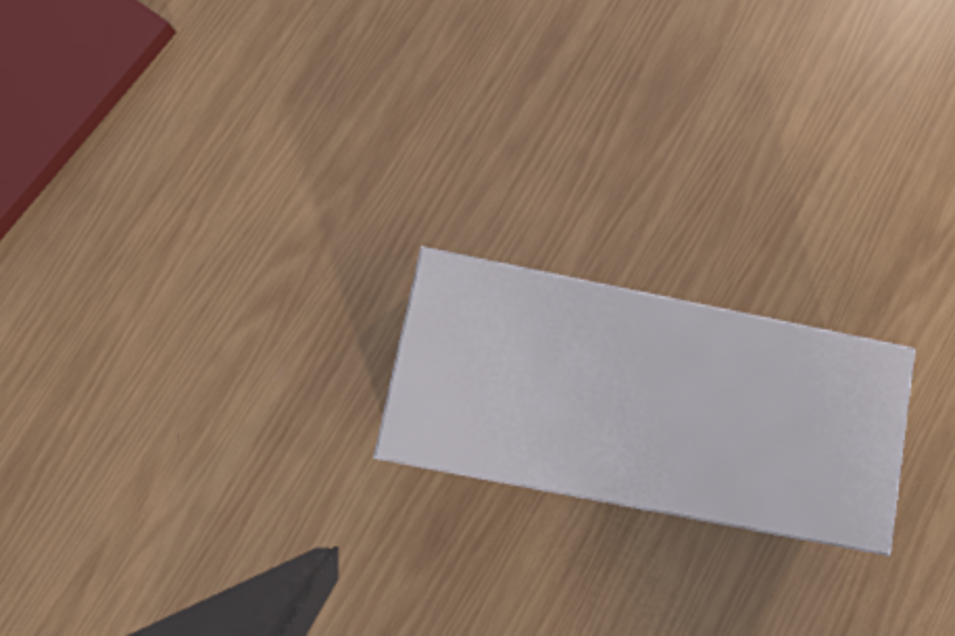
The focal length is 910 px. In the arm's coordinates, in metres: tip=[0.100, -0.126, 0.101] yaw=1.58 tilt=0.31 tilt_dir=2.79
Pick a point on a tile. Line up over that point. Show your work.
Tile: at (3, 59)
Spot straight below the gripper: (578, 493)
Error right in the picture ≈ -0.189 m
Error up in the picture ≈ 0.132 m
Picture right, in the arm's axes = (cos(yaw), sin(yaw)) = (cos(1.58), sin(1.58)) = (-0.009, 1.000)
Picture up, in the arm's axes = (-sin(yaw), cos(yaw)) = (-1.000, -0.009)
Move = error right · picture right + error up · picture up = -0.189 · (-0.009, 1.000) + 0.132 · (-1.000, -0.009) = (-0.130, -0.190) m
New position = tip + move = (0.100, -0.126) + (-0.130, -0.190) = (-0.030, -0.316) m
Length of the move = √((-0.130)² + (-0.190)²) = 0.230 m
Lined up before moving (within 0.02 m)? 0.230 ≥ 0.02, so no
